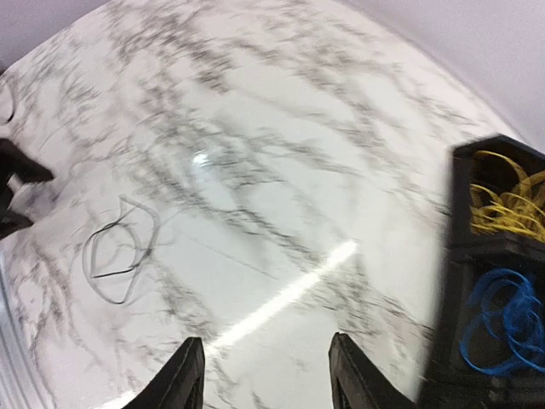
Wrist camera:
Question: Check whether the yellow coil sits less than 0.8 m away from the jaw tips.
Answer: Yes

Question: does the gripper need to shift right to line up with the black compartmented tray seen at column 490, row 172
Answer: Yes

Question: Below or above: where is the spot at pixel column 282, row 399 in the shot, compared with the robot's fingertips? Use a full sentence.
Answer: The spot at pixel column 282, row 399 appears below the robot's fingertips in the shot.

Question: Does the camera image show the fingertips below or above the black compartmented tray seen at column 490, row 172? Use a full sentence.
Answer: The fingertips appear below the black compartmented tray seen at column 490, row 172 in the camera image.

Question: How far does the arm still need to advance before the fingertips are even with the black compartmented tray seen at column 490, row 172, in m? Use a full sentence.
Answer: Moving straight along its axis, the tool tip reaches the level of the black compartmented tray seen at column 490, row 172 after 0.195 m.

